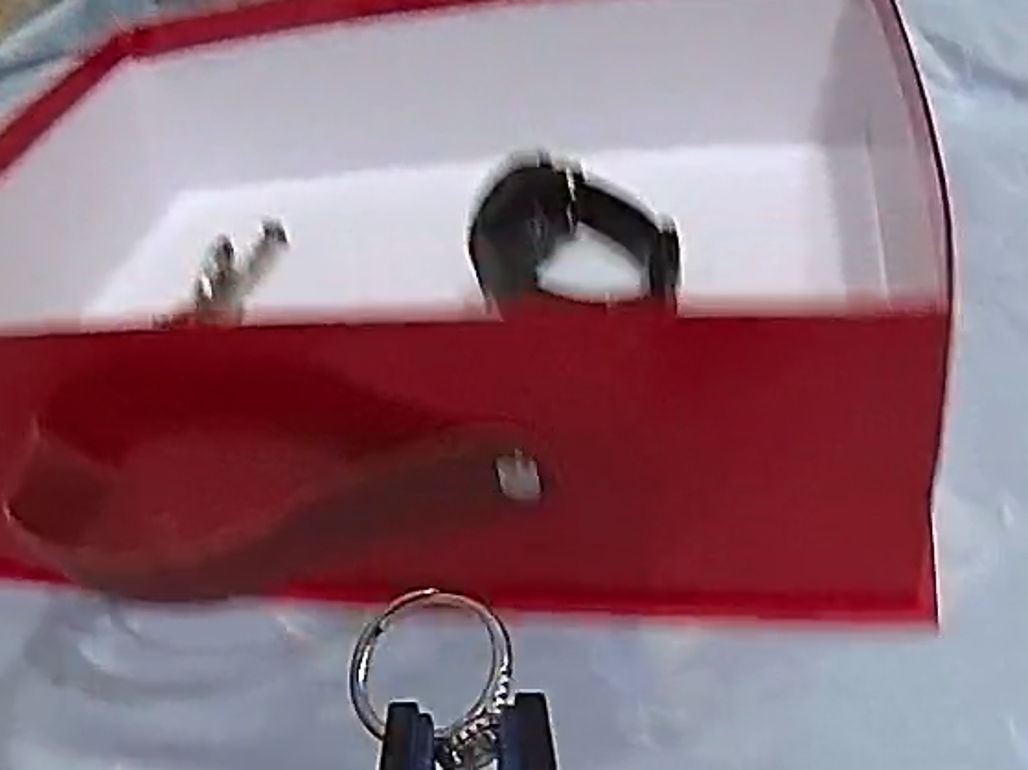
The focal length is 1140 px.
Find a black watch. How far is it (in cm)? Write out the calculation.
Pixel: (539, 201)
Endpoints: (469, 231), (673, 227)
Span in the image = √((673 - 469)² + (231 - 227)²) = 204 px
True span ≈ 6.8 cm
Depth = focal length · true span / span in the image = 1140 · 6.8 / 204 = 38.0 cm
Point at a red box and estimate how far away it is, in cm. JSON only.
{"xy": [734, 449], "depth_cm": 24.3}
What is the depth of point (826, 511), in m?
0.250
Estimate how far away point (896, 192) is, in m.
0.338
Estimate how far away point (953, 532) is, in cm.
28.3
